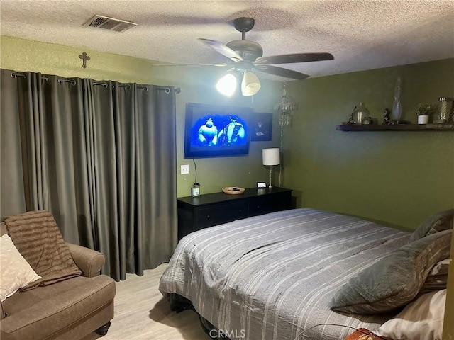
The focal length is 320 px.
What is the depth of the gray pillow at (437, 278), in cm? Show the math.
Endpoints: (449, 259), (421, 293)
Physical size: about 21.8 cm
Size in pixels = sqrt((449 - 421)^2 + (293 - 259)^2) = 44 px
Depth = focal length * physical size / size in pixels = 320 * 21.8 / 44 = 158.5 cm
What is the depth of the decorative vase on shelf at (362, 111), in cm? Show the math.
Endpoints: (361, 102), (361, 124)
Physical size: about 27.3 cm
Size in pixels = 124 - 102 = 22 px
Depth = focal length * physical size / size in pixels = 320 * 27.3 / 22 = 397.1 cm
